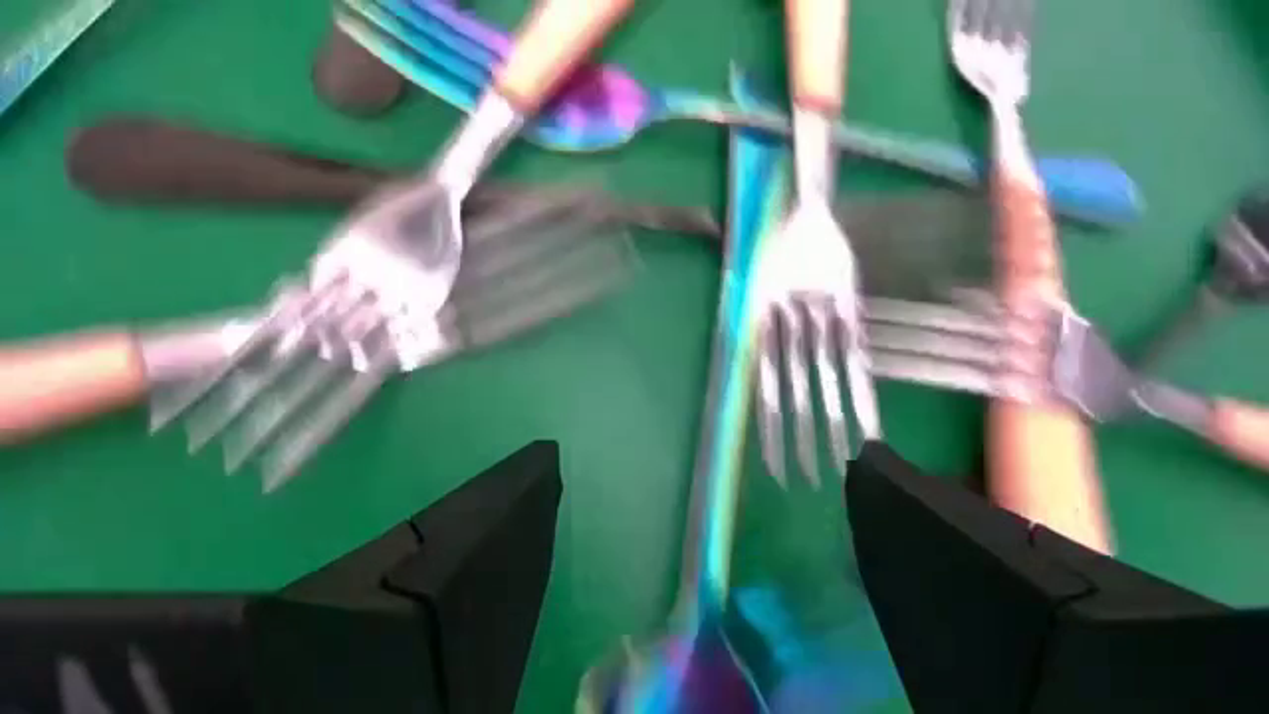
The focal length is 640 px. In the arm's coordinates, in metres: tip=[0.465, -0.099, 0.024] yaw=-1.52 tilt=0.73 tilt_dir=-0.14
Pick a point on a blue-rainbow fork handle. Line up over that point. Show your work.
Blue-rainbow fork handle: at (718, 504)
Going straight down, the gripper lands at: (659, 500)
Error right in the picture ≈ 0.014 m
Error up in the picture ≈ -0.001 m
Picture right, in the arm's axes = (cos(yaw), sin(yaw)) = (cos(-1.52), sin(-1.52)) = (0.051, -0.999)
Picture up, in the arm's axes = (-sin(yaw), cos(yaw)) = (0.999, 0.051)
Move = error right × picture right + error up × picture up = 0.014 × (0.051, -0.999) + (-0.001) × (0.999, 0.051) = (0.000, -0.014) m
Goal = tip + move = (0.465, -0.099) + (0.000, -0.014) = (0.465, -0.113) m
Length of the move = √(0.000² + (-0.014)²) = 0.014 m
Lined up before the move (within 0.02 m)? 0.014 < 0.02, so yes
